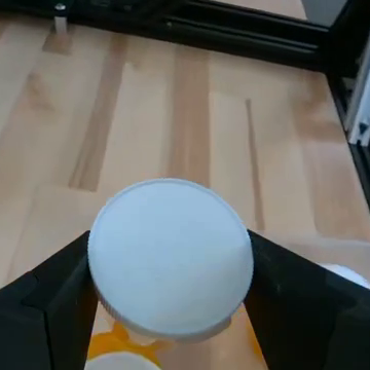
The true width of the pill bottle near 171,256 is 43 mm.
From the lens, the pill bottle near 171,256 is about 86 mm away.
